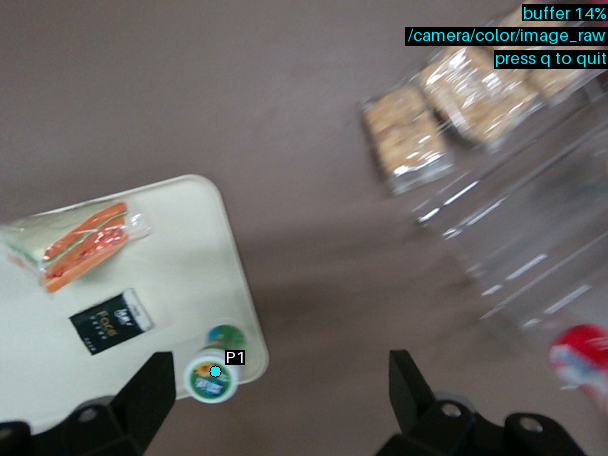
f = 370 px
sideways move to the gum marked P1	left: 8.8cm
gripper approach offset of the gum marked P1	21.1cm
